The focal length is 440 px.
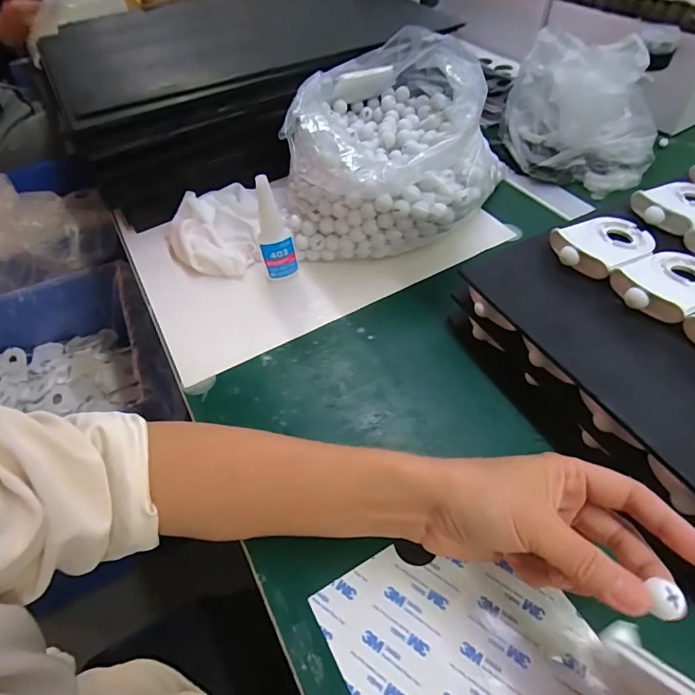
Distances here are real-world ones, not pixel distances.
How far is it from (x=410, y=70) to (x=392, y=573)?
0.526 meters

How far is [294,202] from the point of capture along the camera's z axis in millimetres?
465

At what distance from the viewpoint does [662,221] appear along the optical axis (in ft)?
1.279

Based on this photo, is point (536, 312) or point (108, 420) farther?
point (536, 312)

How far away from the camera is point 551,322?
33.3cm

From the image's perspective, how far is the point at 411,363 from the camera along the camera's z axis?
1.287 feet

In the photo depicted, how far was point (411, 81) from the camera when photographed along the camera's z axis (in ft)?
1.740

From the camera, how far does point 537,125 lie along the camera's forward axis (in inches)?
22.15

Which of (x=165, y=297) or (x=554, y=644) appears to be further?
(x=165, y=297)

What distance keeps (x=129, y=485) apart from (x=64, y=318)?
0.816 meters

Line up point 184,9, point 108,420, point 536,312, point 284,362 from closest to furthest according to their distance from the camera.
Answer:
point 108,420 → point 536,312 → point 284,362 → point 184,9

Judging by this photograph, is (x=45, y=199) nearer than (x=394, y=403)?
No

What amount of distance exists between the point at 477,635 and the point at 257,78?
571mm

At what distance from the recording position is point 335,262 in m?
0.480

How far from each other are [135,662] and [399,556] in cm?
31.9

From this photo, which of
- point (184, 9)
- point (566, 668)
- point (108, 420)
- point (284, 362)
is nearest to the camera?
point (566, 668)

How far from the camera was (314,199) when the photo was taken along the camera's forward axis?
440 mm

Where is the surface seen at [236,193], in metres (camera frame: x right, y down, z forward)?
(-0.140, -0.195, 0.558)

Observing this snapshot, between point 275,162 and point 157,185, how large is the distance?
14.2 centimetres

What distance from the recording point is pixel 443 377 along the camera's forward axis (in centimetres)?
38.3

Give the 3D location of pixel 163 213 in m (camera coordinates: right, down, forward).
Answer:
(-0.231, -0.168, 0.556)

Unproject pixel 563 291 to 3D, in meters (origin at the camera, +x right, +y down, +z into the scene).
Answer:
(0.172, -0.044, 0.353)

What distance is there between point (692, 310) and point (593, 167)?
0.309m
